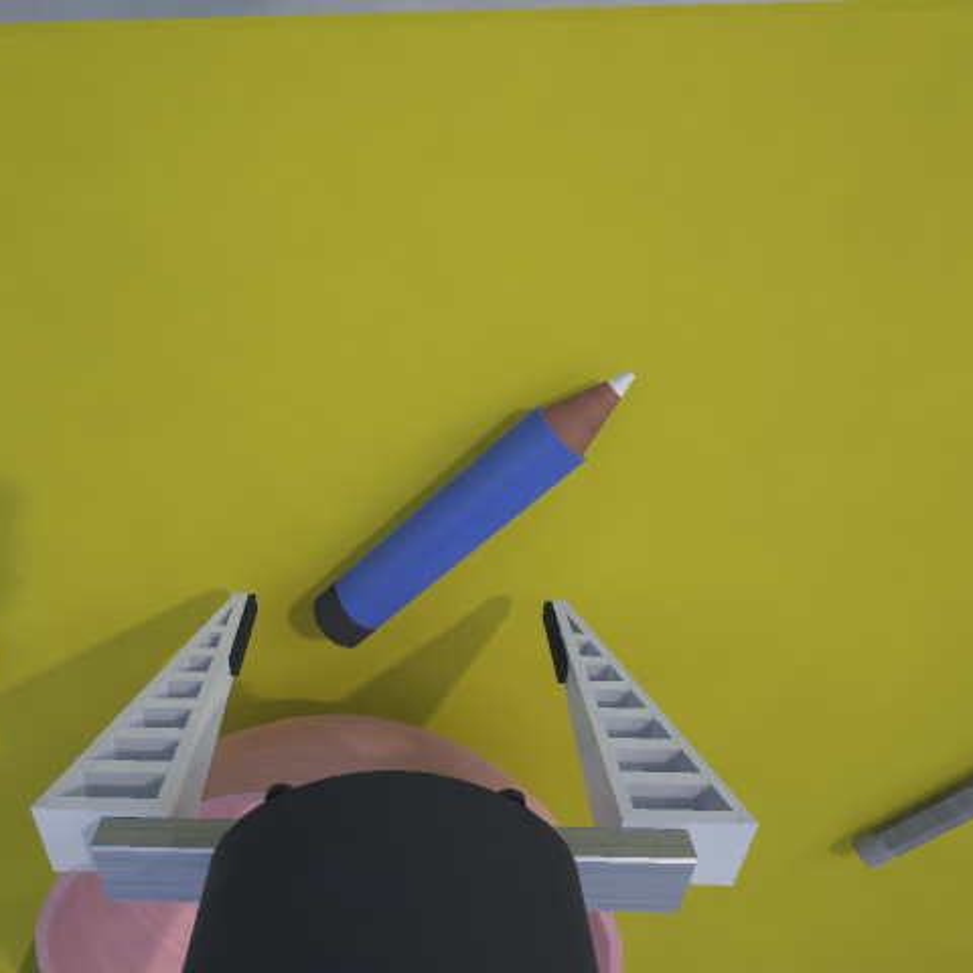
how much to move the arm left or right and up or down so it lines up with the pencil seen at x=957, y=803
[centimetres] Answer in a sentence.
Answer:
The end effector points straight at the pencil seen at x=957, y=803 after shifting 17.6 cm to the right and 8.6 cm down.
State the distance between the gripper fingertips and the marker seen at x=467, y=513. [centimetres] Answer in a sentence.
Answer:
The straight-line distance between the gripper tips and the marker seen at x=467, y=513 is 3.1 cm.
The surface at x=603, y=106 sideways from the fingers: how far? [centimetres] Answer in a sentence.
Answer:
The horizontal offset in the image from the tool tip to the surface at x=603, y=106 is 3.9 cm to the right.
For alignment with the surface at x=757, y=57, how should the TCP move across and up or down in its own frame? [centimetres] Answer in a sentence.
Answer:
Lining the jaws up with the surface at x=757, y=57 requires a translation of 6.7 cm to the right and 11.7 cm up.
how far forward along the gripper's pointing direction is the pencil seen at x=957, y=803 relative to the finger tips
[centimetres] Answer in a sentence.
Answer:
The along-axis distance from the fingertips to the pencil seen at x=957, y=803 works out to 0.9 cm.
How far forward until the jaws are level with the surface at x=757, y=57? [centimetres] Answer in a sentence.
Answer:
The forward distance from the fingertips along the gripper's pointing direction to the surface at x=757, y=57 is 1.6 cm.
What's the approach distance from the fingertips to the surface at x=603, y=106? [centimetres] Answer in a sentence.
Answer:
In the gripper's forward direction, the gap from the tips to the surface at x=603, y=106 measures 1.6 cm.
